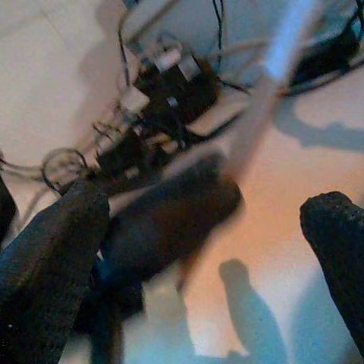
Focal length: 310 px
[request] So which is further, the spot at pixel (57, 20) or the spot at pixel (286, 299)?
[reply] spot at pixel (57, 20)
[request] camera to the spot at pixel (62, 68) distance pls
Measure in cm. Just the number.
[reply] 67.4
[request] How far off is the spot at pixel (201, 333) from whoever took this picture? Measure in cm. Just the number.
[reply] 18.2
